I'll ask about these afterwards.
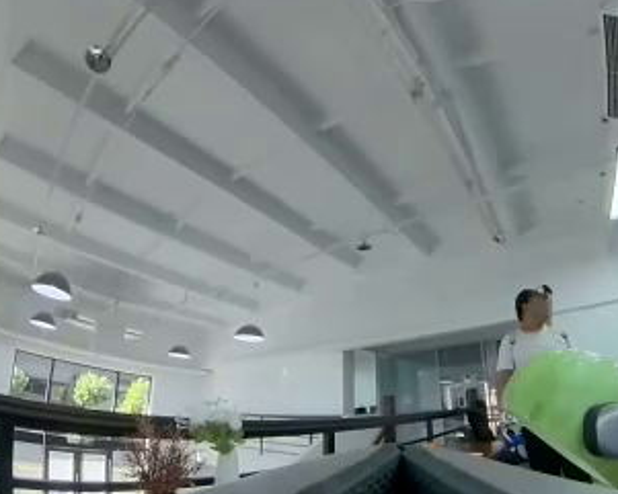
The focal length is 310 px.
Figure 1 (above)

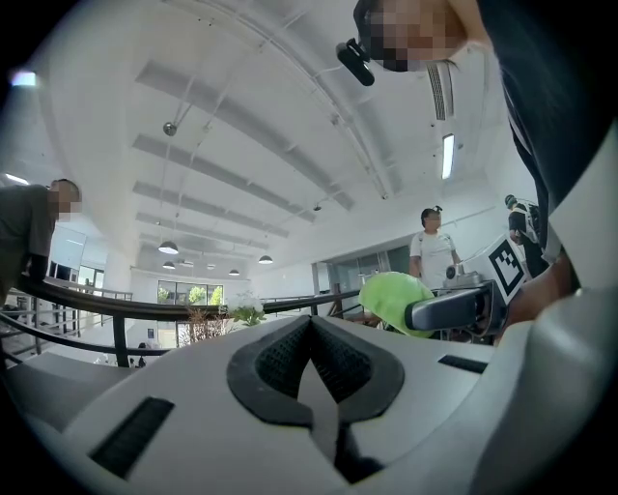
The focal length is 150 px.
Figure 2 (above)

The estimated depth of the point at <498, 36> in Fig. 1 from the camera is 1.88 metres.
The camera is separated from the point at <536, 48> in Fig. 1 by 1.82 metres.
